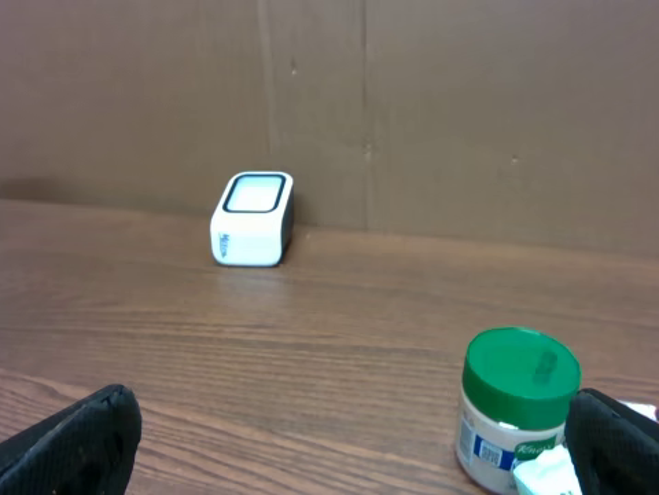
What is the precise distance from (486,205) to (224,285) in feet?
1.14

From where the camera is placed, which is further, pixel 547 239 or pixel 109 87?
pixel 109 87

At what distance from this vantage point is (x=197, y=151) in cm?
70.5

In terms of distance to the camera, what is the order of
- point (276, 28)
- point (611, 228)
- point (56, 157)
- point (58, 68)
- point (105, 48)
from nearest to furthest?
point (611, 228) → point (276, 28) → point (105, 48) → point (58, 68) → point (56, 157)

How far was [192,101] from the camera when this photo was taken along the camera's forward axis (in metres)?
0.67

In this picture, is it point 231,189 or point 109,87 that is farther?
point 109,87

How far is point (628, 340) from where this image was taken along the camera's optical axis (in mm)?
390

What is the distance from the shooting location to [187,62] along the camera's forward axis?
647mm

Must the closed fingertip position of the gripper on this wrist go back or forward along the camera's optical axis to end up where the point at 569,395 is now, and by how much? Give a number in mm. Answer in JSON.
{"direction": "forward", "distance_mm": 138}

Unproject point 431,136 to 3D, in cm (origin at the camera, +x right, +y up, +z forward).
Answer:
(13.2, 14.2, 56.4)

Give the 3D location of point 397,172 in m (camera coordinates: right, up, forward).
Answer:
(0.093, 0.101, 0.600)

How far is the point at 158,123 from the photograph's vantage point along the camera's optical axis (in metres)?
0.71

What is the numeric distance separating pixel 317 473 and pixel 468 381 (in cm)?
11.8

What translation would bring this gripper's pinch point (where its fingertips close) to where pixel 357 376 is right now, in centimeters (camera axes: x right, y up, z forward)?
(1.9, -7.3, 27.8)

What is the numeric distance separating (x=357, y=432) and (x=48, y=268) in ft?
1.56

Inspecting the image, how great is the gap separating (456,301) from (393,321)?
7.6 cm

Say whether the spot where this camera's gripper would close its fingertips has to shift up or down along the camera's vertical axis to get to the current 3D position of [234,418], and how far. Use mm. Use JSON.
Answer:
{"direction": "down", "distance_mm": 94}

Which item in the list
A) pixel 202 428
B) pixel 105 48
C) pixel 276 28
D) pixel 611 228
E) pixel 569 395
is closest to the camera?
pixel 569 395

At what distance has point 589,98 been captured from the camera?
19.09 inches

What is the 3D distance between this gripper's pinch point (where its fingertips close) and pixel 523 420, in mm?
183

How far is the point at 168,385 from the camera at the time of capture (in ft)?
1.23

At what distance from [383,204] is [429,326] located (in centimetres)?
24.2

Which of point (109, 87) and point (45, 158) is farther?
point (45, 158)

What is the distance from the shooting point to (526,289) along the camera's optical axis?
478 millimetres

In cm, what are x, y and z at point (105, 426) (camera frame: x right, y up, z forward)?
(-4.2, -3.3, 8.5)

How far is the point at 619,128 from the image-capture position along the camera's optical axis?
0.49 m

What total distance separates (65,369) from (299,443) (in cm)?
23.1
